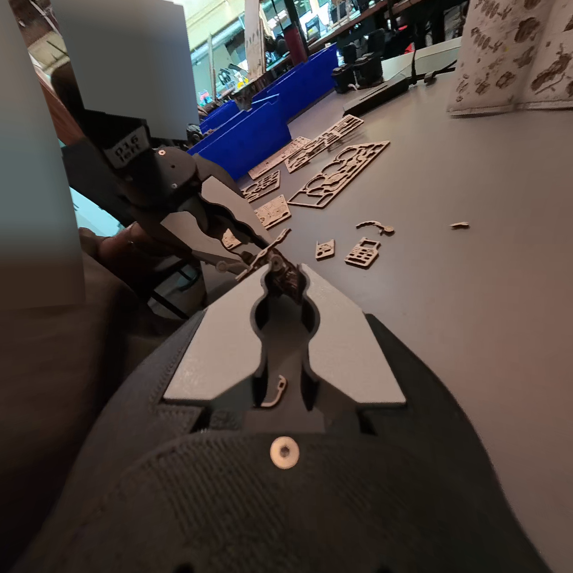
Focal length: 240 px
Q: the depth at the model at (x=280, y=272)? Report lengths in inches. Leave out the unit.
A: 6.2
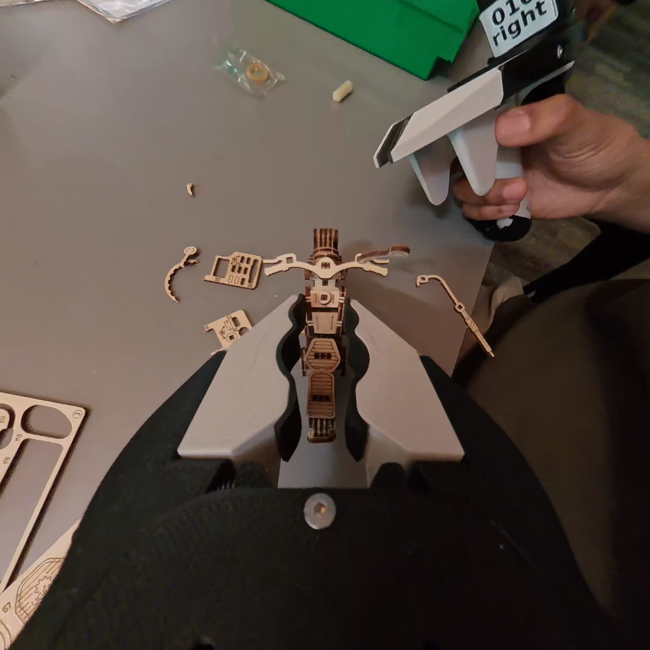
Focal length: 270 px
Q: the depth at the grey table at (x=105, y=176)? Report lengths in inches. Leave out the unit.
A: 8.6
